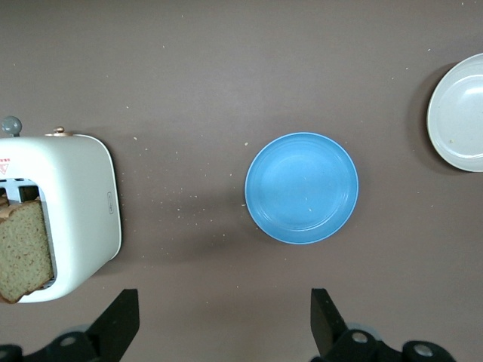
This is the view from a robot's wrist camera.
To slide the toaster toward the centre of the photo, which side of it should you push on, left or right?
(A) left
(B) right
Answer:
A
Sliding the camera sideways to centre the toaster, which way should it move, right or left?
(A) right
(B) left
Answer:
B
